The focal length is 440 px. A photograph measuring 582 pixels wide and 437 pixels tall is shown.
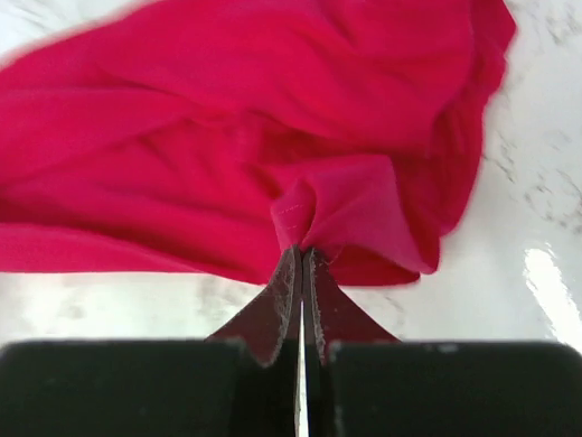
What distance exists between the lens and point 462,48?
0.247 metres

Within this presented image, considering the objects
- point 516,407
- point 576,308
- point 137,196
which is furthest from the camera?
point 137,196

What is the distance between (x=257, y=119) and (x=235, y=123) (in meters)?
0.022

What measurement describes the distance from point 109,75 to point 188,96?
0.309ft

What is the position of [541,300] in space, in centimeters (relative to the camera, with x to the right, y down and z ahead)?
(14.2, 4.7, 24.2)

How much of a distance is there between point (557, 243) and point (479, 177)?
5.7cm

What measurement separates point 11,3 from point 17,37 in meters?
0.043

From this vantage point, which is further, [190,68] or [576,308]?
[190,68]

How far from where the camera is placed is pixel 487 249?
0.841ft

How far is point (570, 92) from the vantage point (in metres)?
0.242

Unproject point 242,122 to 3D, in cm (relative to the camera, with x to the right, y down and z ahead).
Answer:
(-3.4, -6.7, 30.7)

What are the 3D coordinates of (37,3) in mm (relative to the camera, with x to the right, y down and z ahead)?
(-266, -225, 457)

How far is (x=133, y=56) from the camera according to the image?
0.357 meters

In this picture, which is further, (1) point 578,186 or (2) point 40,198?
(2) point 40,198

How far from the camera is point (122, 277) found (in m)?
0.377

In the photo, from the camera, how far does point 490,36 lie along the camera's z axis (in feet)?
0.842

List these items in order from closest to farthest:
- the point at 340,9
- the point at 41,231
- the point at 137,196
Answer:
1. the point at 340,9
2. the point at 137,196
3. the point at 41,231

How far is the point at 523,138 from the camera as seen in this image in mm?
251

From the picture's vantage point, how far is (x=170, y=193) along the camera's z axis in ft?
1.150

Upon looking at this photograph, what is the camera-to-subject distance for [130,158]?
1.214 feet

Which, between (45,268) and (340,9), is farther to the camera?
(45,268)

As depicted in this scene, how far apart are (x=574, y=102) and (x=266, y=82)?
7.57 inches

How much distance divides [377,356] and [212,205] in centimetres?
30.9
